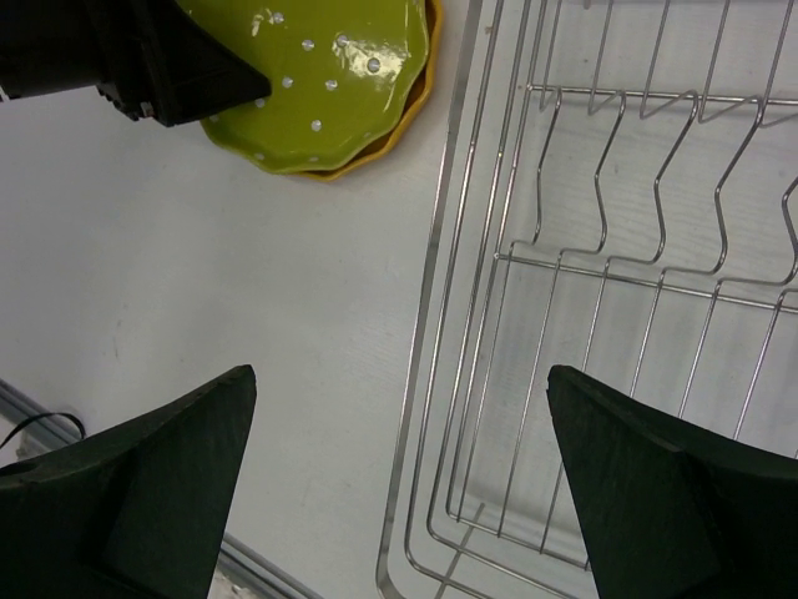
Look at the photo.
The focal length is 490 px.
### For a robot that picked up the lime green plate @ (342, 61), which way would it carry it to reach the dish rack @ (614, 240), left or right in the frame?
Right.

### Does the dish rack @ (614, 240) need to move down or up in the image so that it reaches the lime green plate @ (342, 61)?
Up.

